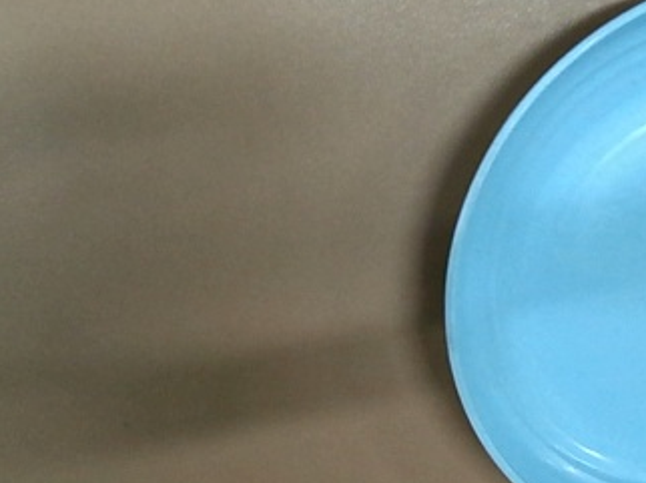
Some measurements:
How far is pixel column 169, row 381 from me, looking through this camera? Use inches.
The depth is 10.8 in.

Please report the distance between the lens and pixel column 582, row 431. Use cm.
The camera is 27.7 cm from pixel column 582, row 431.

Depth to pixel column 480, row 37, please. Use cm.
The camera is 24.7 cm from pixel column 480, row 37.

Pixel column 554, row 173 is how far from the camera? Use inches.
About 10.0 in.

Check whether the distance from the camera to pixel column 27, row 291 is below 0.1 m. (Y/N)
N

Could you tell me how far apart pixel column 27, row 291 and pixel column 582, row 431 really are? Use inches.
Approximately 7.9 in.

